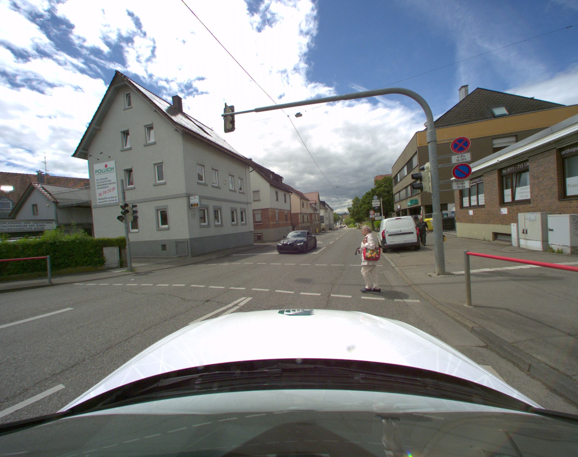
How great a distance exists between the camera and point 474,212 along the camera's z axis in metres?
13.2

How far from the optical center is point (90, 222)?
67.4 feet

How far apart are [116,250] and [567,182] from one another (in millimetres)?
18905

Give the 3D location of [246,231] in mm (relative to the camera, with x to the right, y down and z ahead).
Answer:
(-4686, 379, 21988)

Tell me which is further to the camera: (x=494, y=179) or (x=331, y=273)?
(x=494, y=179)

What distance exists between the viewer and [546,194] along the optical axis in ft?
26.7

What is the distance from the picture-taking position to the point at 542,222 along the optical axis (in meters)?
7.92

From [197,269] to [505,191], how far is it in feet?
49.9

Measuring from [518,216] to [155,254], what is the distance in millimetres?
20199

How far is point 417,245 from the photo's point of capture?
10666mm

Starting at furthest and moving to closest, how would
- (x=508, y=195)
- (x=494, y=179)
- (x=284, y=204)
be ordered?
(x=284, y=204), (x=494, y=179), (x=508, y=195)

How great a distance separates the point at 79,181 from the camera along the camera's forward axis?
40.4m

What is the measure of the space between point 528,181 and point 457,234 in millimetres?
7528

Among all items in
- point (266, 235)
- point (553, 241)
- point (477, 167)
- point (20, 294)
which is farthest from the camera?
point (266, 235)

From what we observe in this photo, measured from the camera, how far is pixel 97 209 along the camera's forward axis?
16.8 metres

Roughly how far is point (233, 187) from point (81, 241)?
1176 cm

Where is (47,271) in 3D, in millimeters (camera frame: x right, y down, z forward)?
(-10531, 1860, 9264)

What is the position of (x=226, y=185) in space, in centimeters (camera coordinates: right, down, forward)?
(-583, -360, 1886)

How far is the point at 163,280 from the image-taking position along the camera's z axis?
24.0 ft

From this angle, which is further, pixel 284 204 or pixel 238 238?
pixel 284 204

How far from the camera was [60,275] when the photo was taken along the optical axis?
30.4 feet

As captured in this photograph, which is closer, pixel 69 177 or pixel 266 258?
pixel 266 258

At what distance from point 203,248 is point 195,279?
879 centimetres
